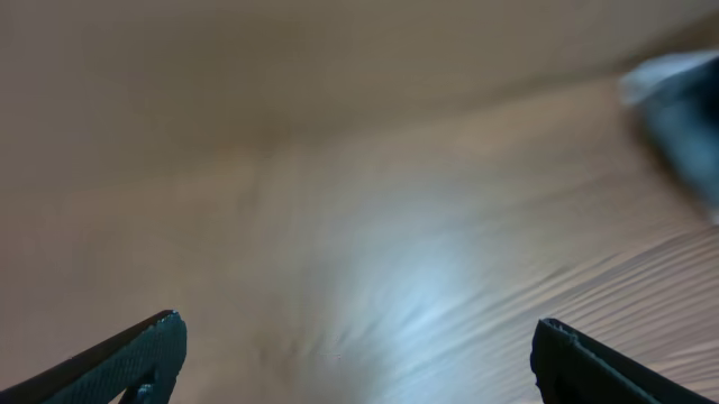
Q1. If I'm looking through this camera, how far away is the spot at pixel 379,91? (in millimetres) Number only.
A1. 445

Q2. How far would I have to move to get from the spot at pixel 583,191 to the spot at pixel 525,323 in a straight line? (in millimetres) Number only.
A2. 203

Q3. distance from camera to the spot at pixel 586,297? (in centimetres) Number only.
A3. 43.6

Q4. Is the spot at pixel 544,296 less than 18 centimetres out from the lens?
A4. No

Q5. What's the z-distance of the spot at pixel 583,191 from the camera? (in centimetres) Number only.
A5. 49.1

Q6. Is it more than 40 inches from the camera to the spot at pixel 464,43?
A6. No

